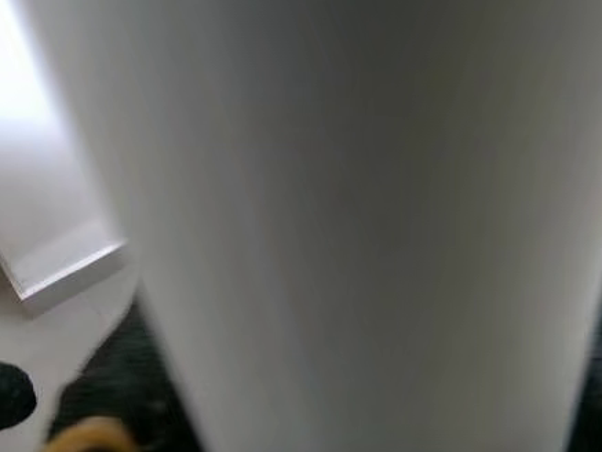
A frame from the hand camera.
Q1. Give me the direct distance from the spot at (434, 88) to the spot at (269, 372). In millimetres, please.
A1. The estimated distance from the spot at (269, 372) to the spot at (434, 88) is 36 millimetres.

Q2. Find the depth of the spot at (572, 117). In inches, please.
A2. The distance between the lens and the spot at (572, 117) is 2 inches.

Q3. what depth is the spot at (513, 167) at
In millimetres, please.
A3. From where the picture was taken, the spot at (513, 167) is about 48 millimetres away.

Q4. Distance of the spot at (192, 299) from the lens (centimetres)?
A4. The spot at (192, 299) sits 6 centimetres from the camera.

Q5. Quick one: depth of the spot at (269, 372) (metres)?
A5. The z-distance from the camera to the spot at (269, 372) is 0.06 metres.

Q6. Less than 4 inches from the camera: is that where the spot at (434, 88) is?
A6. yes

